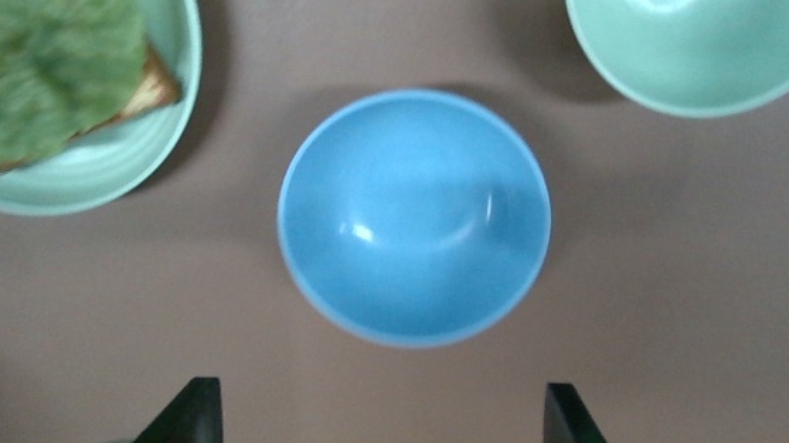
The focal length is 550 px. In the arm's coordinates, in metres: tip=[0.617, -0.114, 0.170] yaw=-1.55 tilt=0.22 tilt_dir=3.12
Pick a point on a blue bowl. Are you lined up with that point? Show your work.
Blue bowl: at (415, 213)
Spot straight below the gripper: (402, 226)
Offset right in the picture ≈ 0.008 m
Offset up in the picture ≈ 0.008 m
Picture right, in the arm's axes = (cos(yaw), sin(yaw)) = (cos(-1.55), sin(-1.55)) = (0.021, -1.000)
Picture up, in the arm's axes = (-sin(yaw), cos(yaw)) = (1.000, 0.021)
Move = offset right × picture right + offset up × picture up = 0.008 × (0.021, -1.000) + 0.008 × (1.000, 0.021) = (0.008, -0.008) m
Goal = tip + move = (0.617, -0.114) + (0.008, -0.008) = (0.625, -0.122) m
Length of the move = √(0.008² + (-0.008)²) = 0.011 m
Lined up (within 0.02 m)? 0.011 < 0.02, so yes
